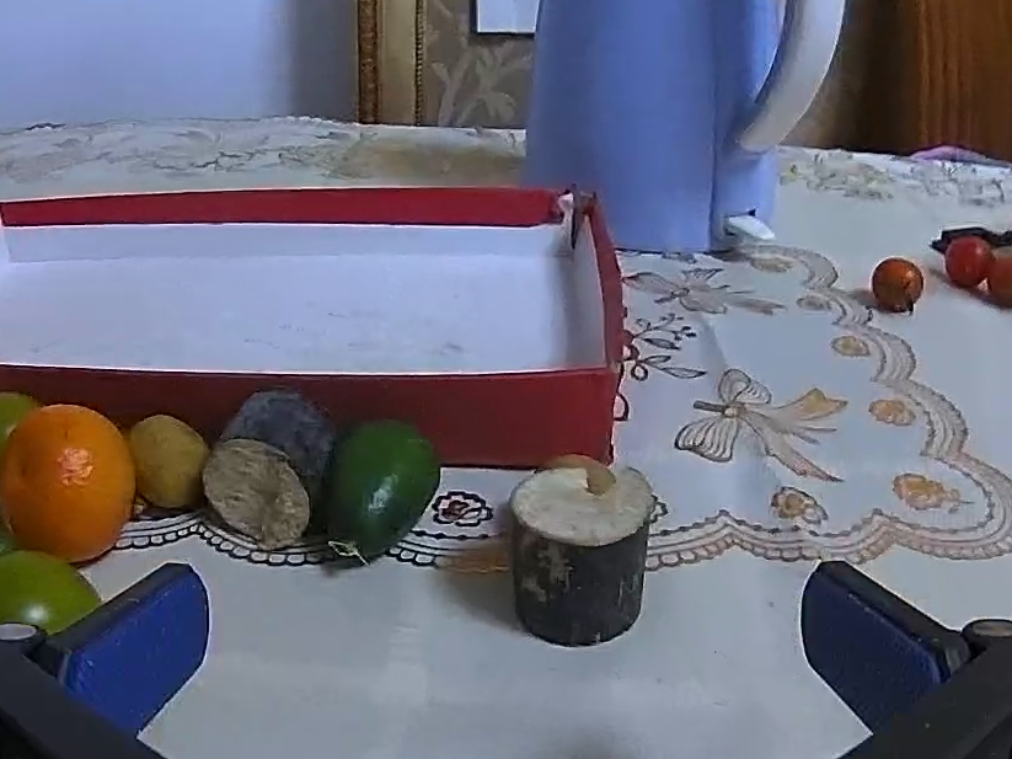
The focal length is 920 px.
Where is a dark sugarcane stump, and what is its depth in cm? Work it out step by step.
Location: (582, 518)
Edge pixels: (582, 461), (582, 645)
Size in pixels = 645 - 461 = 184 px
True size: about 4.7 cm
Distance from the camera = focal length * true size / size in pixels = 920 * 4.7 / 184 = 23.5 cm
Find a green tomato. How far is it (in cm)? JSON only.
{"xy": [36, 589], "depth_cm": 18.8}
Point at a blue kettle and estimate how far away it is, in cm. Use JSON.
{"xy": [672, 85], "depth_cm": 44.9}
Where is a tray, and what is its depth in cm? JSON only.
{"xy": [459, 313], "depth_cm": 39.5}
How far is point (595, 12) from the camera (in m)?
0.45
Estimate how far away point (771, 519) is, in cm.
26.9
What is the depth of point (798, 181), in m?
0.63
